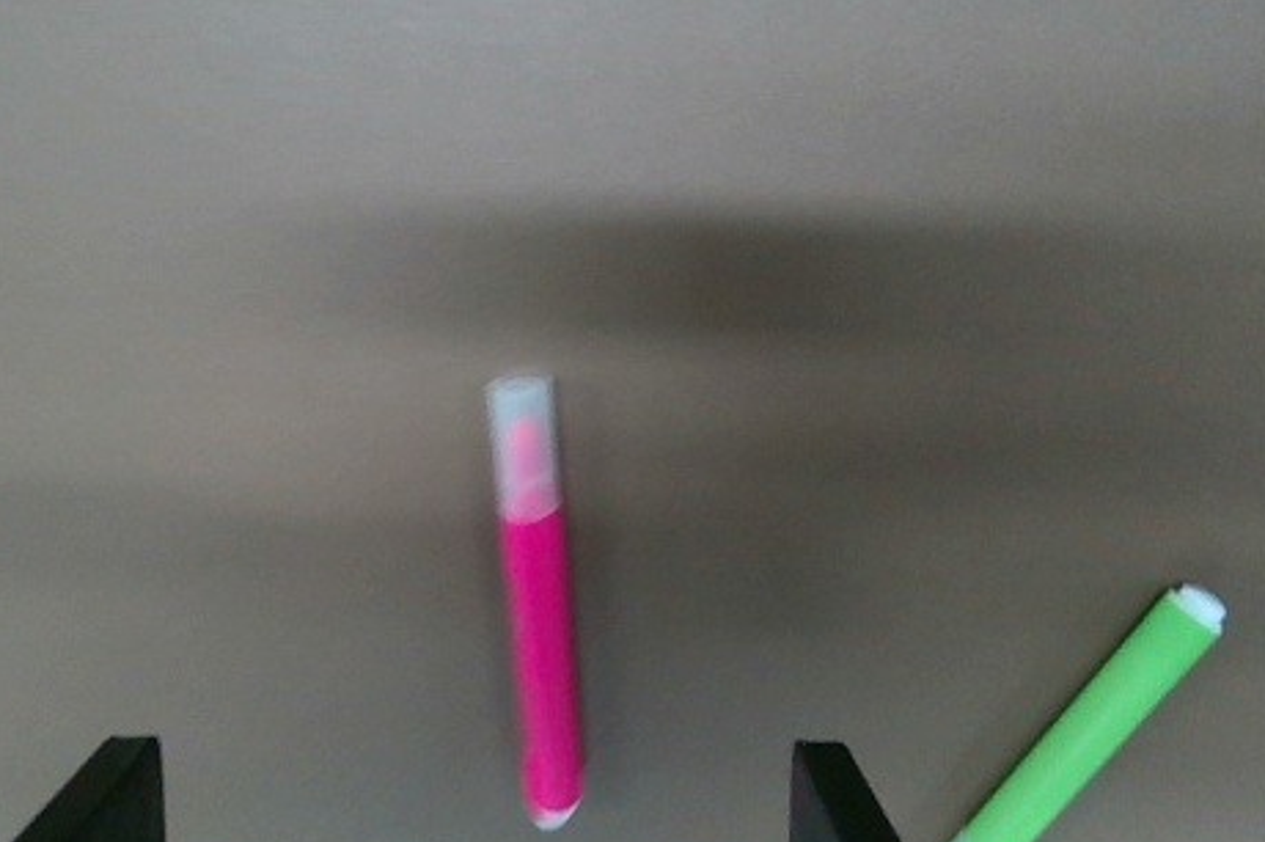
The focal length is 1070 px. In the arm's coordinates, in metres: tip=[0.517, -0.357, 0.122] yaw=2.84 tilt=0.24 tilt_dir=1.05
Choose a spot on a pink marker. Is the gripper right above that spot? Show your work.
Pink marker: pixel (523, 419)
Where the gripper would land: (531, 449)
Error right in the image ≈ -0.002 m
Error up in the image ≈ 0.009 m
Image right, in the arm's axes = (cos(yaw), sin(yaw)) = (cos(2.84), sin(2.84)) = (-0.955, 0.297)
Image up, in the arm's axes = (-sin(yaw), cos(yaw)) = (-0.297, -0.955)
Move = error right · image right + error up · image up = -0.002 · (-0.955, 0.297) + 0.009 · (-0.297, -0.955) = (-0.001, -0.009) m
New position = tip + move = (0.517, -0.357) + (-0.001, -0.009) = (0.516, -0.366) m
Length of the move = √((-0.001)² + (-0.009)²) = 0.009 m
Lined up (within 0.02 m)? 0.009 < 0.02, so yes
